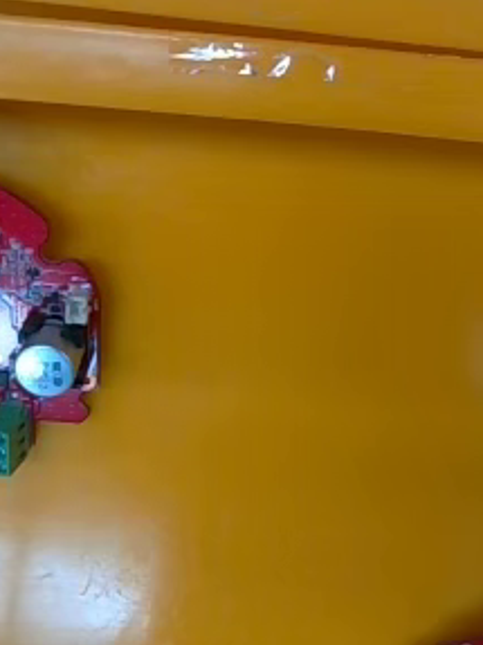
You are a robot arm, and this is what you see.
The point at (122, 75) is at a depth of 17 centimetres.
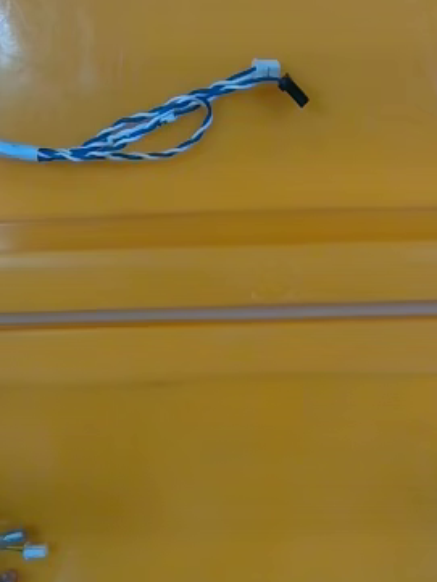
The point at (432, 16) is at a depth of 20 centimetres.
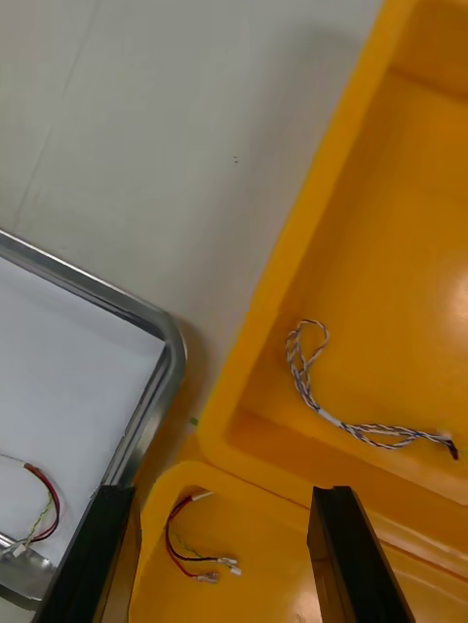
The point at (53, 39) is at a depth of 28 centimetres.
